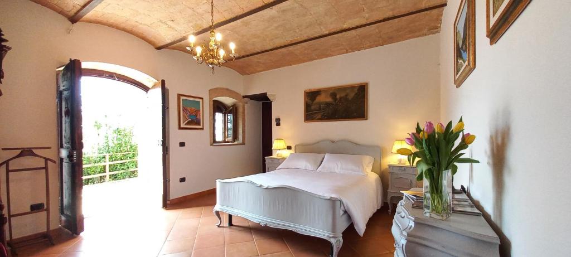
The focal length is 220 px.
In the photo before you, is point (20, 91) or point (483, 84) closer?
point (483, 84)

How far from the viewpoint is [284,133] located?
505cm

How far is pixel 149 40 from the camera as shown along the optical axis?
3.81m

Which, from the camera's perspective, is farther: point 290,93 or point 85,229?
point 290,93

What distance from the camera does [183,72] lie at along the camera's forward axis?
4395 mm

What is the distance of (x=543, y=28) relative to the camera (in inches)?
27.8

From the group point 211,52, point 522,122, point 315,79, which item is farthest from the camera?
point 315,79

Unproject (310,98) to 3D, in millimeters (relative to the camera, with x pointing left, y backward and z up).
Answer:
(-536, -4668, 637)

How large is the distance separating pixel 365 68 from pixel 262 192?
116 inches

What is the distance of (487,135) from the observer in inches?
49.7

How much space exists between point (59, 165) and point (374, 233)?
13.7 feet

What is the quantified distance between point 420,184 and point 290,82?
3.15 m

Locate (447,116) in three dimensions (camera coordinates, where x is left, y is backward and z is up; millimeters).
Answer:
(-2079, -2834, 150)

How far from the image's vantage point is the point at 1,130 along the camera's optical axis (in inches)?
99.6

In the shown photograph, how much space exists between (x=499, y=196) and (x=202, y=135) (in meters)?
4.59

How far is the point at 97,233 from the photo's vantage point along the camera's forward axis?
2.84 metres

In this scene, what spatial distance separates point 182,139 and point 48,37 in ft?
7.43

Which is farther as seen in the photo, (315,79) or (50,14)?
(315,79)

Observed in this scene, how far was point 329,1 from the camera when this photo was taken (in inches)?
108

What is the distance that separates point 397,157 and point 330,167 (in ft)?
3.76

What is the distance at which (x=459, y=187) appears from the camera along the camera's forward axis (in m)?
1.98

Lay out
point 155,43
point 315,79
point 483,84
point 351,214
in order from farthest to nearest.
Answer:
point 315,79 > point 155,43 > point 351,214 > point 483,84

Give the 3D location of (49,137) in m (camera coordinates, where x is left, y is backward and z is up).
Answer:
(3.06, -2.87, -0.12)
